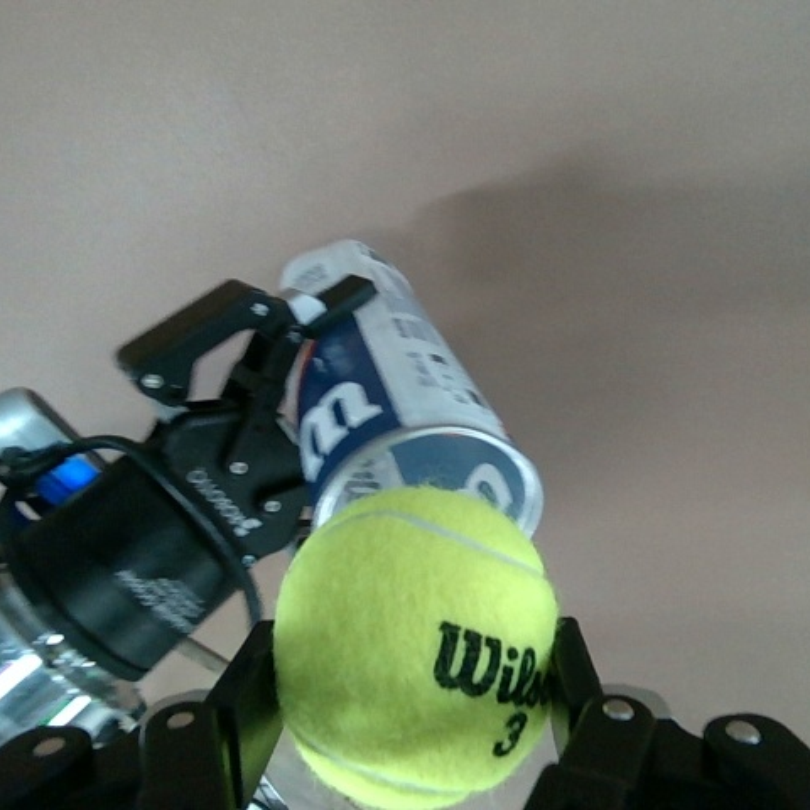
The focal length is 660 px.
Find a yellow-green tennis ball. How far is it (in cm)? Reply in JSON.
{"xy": [415, 608], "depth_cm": 12.5}
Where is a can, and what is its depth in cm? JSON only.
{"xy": [390, 412], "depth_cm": 20.9}
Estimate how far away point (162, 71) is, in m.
0.414
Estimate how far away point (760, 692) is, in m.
0.577
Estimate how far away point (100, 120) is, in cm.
44.2
